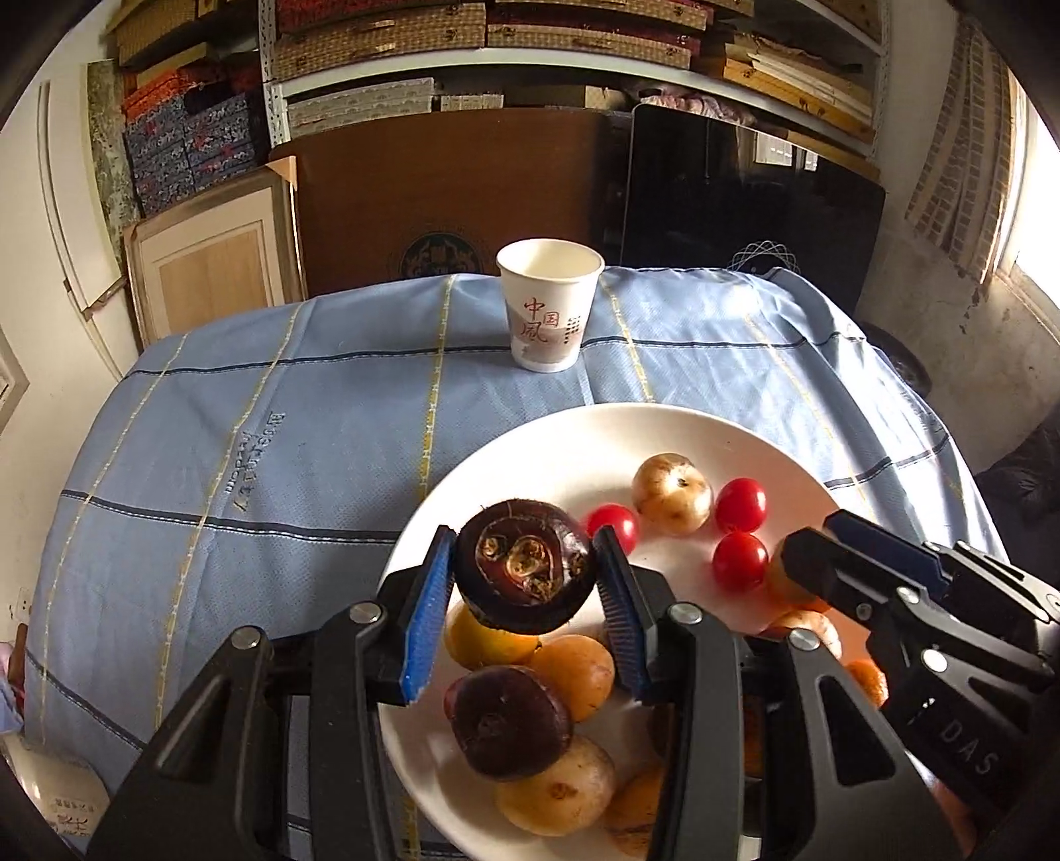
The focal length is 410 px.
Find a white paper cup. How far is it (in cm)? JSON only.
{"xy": [550, 310], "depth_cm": 26.0}
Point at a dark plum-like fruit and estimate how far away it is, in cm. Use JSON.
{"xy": [509, 726], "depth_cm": 10.2}
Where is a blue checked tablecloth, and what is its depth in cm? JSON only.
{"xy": [264, 430], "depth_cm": 25.9}
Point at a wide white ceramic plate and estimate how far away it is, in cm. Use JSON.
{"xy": [570, 430], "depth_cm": 22.3}
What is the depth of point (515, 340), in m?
0.298
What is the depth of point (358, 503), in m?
0.224
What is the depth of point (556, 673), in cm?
12.7
